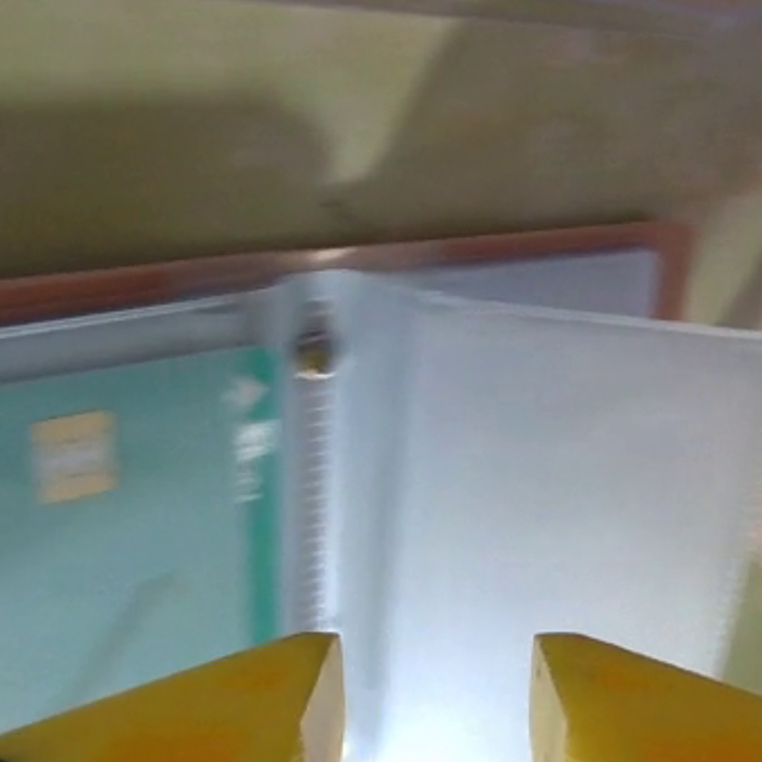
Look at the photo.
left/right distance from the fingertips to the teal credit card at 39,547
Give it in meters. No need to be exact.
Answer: The lateral move that lines the hand up with the teal credit card at 39,547 is 0.05 meters to the left.
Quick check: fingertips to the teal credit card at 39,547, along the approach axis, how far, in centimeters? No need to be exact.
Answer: The along-axis distance from the fingertips to the teal credit card at 39,547 works out to 1 centimeter.
